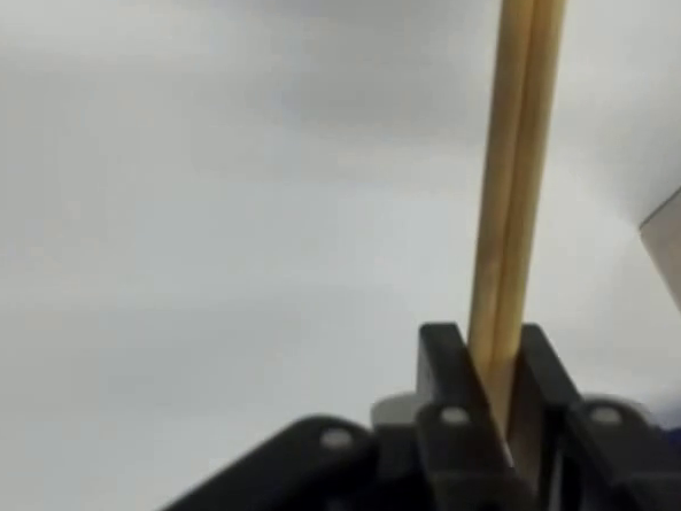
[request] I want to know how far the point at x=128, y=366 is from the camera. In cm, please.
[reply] 23.5
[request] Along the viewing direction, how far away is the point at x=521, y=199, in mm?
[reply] 142
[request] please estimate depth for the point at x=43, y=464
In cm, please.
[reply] 26.0
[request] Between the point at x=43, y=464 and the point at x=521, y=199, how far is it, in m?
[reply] 0.187
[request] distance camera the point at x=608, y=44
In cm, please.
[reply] 18.5
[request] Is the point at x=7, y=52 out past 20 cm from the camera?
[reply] Nope
